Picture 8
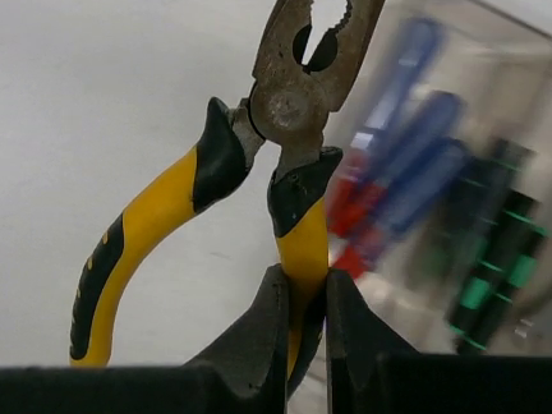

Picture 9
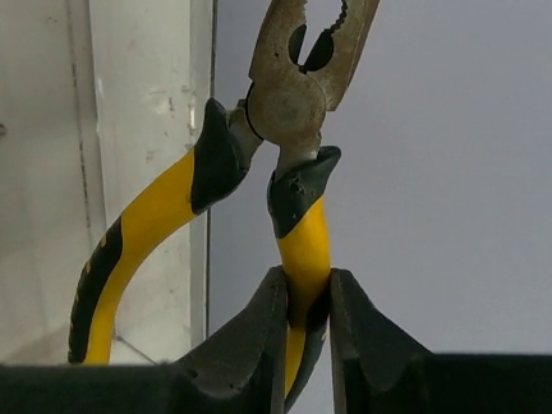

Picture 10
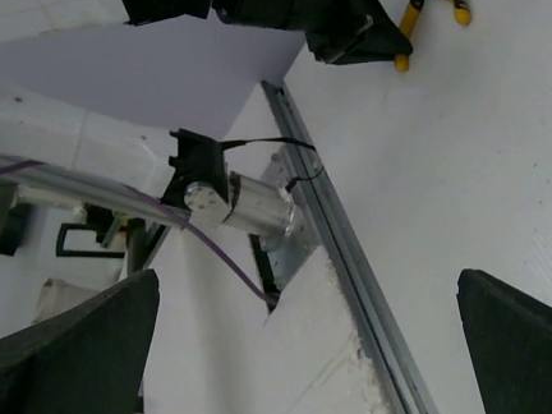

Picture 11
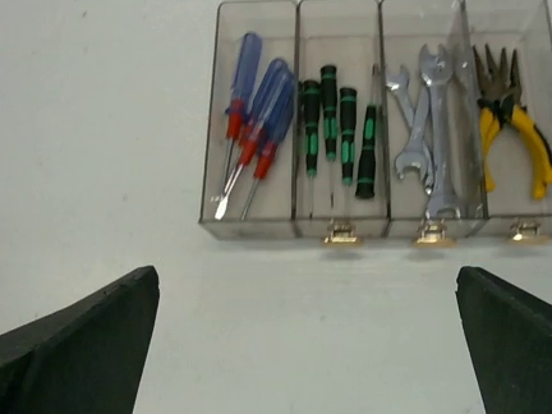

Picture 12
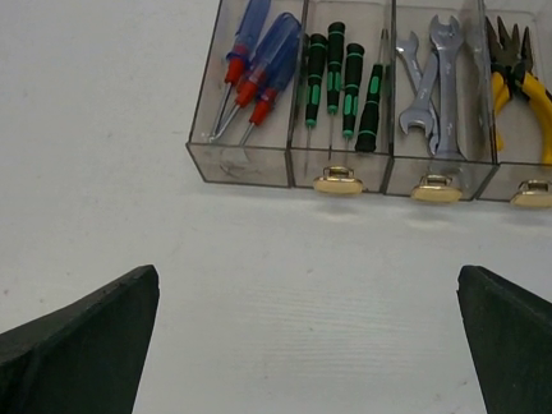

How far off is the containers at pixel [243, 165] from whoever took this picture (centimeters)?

41.0

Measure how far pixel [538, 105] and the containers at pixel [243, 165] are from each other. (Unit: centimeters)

27.1

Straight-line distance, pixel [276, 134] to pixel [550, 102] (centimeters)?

24.6

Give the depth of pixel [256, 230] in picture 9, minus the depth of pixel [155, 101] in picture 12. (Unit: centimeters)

-19.9

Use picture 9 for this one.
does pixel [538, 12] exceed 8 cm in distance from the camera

Yep

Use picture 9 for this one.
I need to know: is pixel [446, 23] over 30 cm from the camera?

Nope

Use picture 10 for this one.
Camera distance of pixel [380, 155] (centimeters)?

51.9

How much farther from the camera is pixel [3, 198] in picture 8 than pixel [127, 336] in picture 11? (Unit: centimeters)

15.8

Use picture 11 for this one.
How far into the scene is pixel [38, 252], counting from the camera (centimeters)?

50.2

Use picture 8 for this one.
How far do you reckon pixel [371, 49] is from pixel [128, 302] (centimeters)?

20.5

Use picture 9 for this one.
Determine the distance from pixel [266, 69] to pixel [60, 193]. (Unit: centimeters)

11.3

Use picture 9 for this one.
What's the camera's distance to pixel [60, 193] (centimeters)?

19.0

